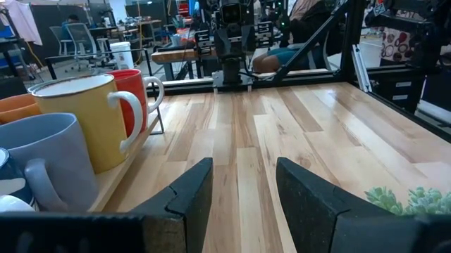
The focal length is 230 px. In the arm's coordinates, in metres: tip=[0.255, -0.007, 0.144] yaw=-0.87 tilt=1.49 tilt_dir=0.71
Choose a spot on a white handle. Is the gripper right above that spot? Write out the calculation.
White handle: at (115, 95)
Spot straight below the gripper: below the picture
Offset right in the picture ≈ -0.152 m
Offset up in the picture ≈ 0.184 m
Picture right, in the arm's axes = (cos(yaw), sin(yaw)) = (cos(-0.87), sin(-0.87)) = (0.645, -0.764)
Picture up, in the arm's axes = (-sin(yaw), cos(yaw)) = (0.764, 0.645)
Move = offset right × picture right + offset up × picture up = -0.152 × (0.645, -0.764) + 0.184 × (0.764, 0.645) = (0.043, 0.235) m
Goal = tip + move = (0.255, -0.007) + (0.043, 0.235) = (0.298, 0.228) m
Distance to move = √(0.043² + 0.235²) = 0.239 m
Lined up (within 0.02 m)? 0.239 ≥ 0.02, so no
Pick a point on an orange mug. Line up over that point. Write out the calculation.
Orange mug: at (15, 113)
Spot straight below the gripper: below the picture
Offset right in the picture ≈ -0.280 m
Offset up in the picture ≈ 0.174 m
Picture right, in the arm's axes = (cos(yaw), sin(yaw)) = (cos(-0.87), sin(-0.87)) = (0.645, -0.764)
Picture up, in the arm's axes = (-sin(yaw), cos(yaw)) = (0.764, 0.645)
Move = offset right × picture right + offset up × picture up = -0.280 × (0.645, -0.764) + 0.174 × (0.764, 0.645) = (-0.048, 0.326) m
Goal = tip + move = (0.255, -0.007) + (-0.048, 0.326) = (0.207, 0.319) m
Distance to move = √((-0.048)² + 0.326²) = 0.330 m
Lined up before the move (within 0.02 m)? 0.330 ≥ 0.02, so no
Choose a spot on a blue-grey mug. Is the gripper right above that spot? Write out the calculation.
Blue-grey mug: at (43, 140)
Spot straight below the gripper: below the picture
Offset right in the picture ≈ -0.173 m
Offset up in the picture ≈ 0.083 m
Picture right, in the arm's axes = (cos(yaw), sin(yaw)) = (cos(-0.87), sin(-0.87)) = (0.645, -0.764)
Picture up, in the arm's axes = (-sin(yaw), cos(yaw)) = (0.764, 0.645)
Move = offset right × picture right + offset up × picture up = -0.173 × (0.645, -0.764) + 0.083 × (0.764, 0.645) = (-0.048, 0.186) m
Goal = tip + move = (0.255, -0.007) + (-0.048, 0.186) = (0.207, 0.179) m
Distance to move = √((-0.048)² + 0.186²) = 0.192 m
Lined up (within 0.02 m)? 0.192 ≥ 0.02, so no
